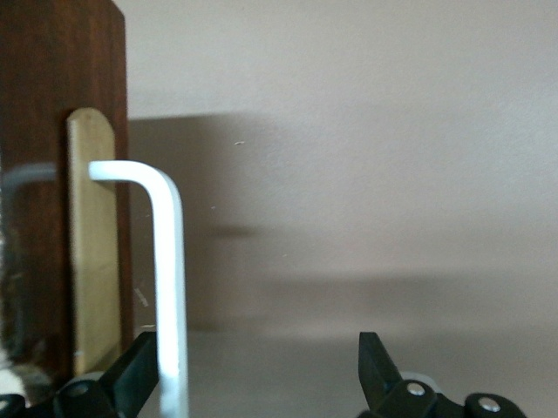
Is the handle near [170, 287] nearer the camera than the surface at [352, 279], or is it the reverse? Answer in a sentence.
The handle near [170, 287] is closer to the camera.
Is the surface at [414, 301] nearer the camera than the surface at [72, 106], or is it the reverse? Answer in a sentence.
The surface at [72, 106] is closer to the camera.
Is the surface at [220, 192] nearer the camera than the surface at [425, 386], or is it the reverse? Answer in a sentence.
The surface at [425, 386] is closer to the camera.
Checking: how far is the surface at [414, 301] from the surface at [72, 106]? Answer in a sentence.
It's about 9.9 in.
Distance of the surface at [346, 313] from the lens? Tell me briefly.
Estimated at 10.5 in.
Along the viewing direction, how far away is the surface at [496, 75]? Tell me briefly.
Maybe 10.0 in.
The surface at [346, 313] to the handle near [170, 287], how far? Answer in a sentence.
They're about 6.8 in apart.
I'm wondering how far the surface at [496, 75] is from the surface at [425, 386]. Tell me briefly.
Around 9.8 in, point to point.
